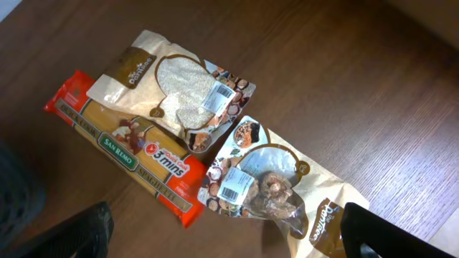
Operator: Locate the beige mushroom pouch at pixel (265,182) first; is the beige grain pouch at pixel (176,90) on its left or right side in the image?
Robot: Left.
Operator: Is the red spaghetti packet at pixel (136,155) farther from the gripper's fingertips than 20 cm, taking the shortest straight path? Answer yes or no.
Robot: Yes.
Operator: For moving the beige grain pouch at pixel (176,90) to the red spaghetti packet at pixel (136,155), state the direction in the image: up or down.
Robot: Down.
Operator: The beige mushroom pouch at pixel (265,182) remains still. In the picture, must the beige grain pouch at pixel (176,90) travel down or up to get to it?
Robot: Down.
